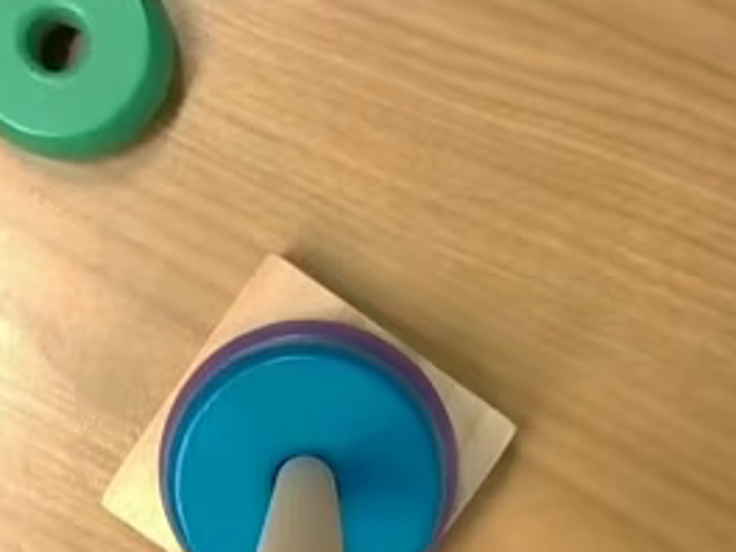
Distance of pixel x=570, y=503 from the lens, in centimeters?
31.4 centimeters
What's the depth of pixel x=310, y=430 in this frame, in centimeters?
25.3 centimeters
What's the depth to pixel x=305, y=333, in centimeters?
27.1 centimeters
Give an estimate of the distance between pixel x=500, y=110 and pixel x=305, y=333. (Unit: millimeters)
92 millimeters
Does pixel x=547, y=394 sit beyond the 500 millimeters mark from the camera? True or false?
false
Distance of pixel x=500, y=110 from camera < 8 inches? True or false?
false
